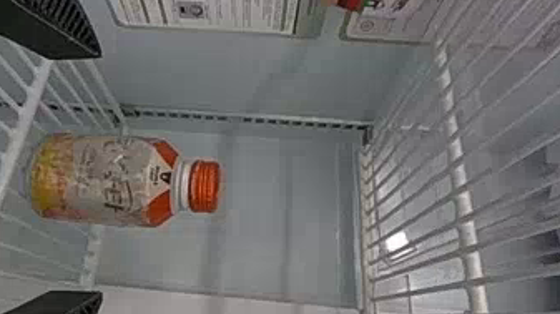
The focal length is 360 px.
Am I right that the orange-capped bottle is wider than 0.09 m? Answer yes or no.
No
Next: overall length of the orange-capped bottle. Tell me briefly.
Approximately 0.126 m.
